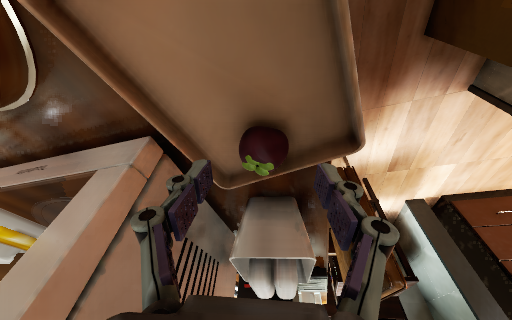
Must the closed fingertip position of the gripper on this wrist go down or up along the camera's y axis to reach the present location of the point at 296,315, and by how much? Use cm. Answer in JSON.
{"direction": "down", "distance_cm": 2.4}

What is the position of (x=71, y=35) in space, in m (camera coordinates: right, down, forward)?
(-0.147, -0.099, 0.144)

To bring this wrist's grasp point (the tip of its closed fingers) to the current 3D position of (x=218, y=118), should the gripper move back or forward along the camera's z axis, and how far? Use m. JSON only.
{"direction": "forward", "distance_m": 0.073}

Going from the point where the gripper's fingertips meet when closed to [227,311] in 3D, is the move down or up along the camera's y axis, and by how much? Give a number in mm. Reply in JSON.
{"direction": "down", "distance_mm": 23}

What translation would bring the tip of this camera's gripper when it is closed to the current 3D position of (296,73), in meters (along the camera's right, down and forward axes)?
(0.033, -0.098, 0.033)

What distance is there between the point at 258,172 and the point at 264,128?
1.97 inches

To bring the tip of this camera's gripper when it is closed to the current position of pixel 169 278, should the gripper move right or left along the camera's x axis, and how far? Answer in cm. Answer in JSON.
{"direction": "left", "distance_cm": 3.7}

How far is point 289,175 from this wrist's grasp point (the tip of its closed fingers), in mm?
157

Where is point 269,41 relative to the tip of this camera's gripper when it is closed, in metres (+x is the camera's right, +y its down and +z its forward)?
(0.006, -0.117, 0.016)

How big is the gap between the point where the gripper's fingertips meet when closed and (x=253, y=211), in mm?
180

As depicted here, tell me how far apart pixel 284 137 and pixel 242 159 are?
52 millimetres

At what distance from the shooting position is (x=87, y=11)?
14.6 centimetres

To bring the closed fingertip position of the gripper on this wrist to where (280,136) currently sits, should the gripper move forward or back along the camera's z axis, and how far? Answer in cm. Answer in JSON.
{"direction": "forward", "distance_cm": 5.7}

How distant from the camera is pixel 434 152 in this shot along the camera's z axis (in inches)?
48.16

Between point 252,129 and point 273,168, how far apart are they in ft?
0.156

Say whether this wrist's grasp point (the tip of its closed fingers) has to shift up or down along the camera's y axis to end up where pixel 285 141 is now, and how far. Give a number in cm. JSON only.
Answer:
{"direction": "up", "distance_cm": 3.6}

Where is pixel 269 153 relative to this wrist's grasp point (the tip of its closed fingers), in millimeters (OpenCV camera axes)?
(9, -22, 45)

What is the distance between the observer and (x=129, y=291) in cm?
16.8

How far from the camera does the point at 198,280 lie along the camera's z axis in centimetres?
27.0

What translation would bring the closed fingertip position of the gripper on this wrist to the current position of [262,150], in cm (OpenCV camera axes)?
(0.1, -2.5, 4.2)
